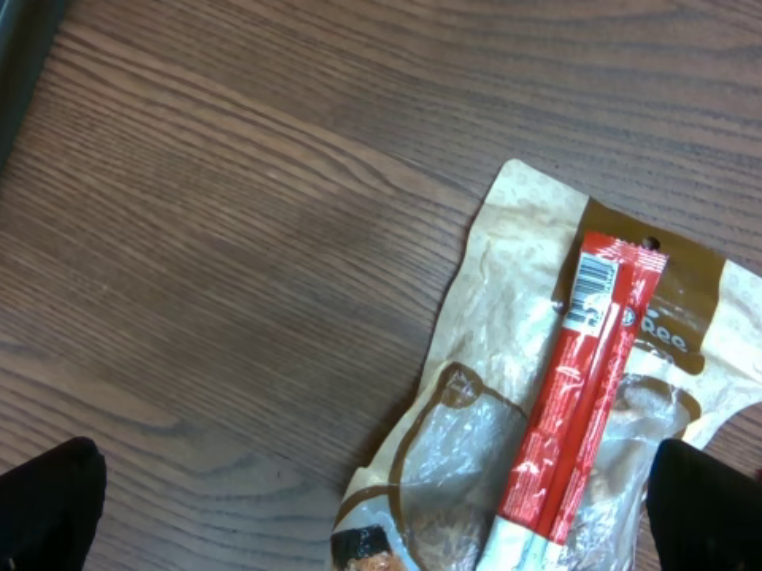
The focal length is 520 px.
does the tool need to go right to center on the red stick-shaped packet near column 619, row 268 yes
distance camera the red stick-shaped packet
Report lengths in cm. Round it. Tell me briefly. I'd say 21 centimetres.
